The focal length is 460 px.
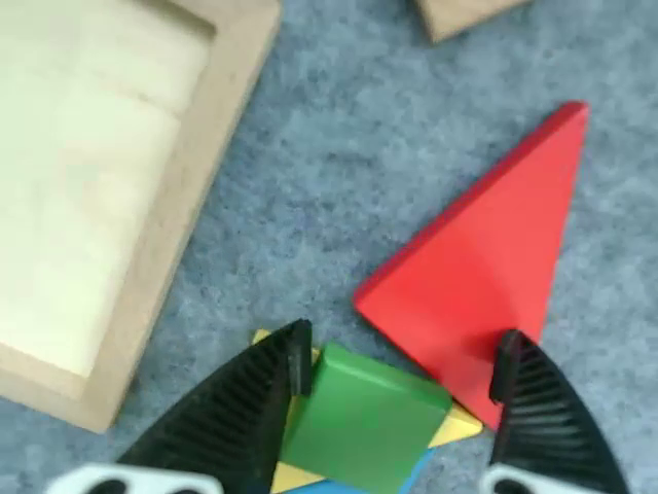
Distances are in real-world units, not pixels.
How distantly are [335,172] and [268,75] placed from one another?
2.6 cm

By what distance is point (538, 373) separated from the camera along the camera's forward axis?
97 millimetres

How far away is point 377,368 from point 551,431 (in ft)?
0.142

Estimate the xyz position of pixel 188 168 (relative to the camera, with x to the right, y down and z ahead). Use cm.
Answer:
(-3.3, -1.7, 10.1)

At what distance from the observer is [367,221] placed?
0.114 meters

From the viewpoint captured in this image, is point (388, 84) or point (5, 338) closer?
point (388, 84)

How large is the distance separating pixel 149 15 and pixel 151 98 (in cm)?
1.7

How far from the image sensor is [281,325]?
0.411 feet

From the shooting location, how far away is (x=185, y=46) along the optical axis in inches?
3.92

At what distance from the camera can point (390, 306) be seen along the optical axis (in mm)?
111

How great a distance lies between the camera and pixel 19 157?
0.109 m

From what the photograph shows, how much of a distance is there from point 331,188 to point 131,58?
5.2cm

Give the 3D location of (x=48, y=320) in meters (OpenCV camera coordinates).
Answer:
(-0.079, 0.020, 0.125)

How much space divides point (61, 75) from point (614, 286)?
14.1 cm

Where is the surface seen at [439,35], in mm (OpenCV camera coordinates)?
(19, -41, 91)

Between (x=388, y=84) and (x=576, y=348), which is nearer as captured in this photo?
(x=388, y=84)

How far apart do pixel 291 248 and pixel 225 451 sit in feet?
0.167

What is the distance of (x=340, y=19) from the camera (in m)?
0.098

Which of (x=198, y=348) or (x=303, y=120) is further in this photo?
(x=198, y=348)

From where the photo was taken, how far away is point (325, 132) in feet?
0.349

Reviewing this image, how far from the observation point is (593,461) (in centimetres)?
7.7
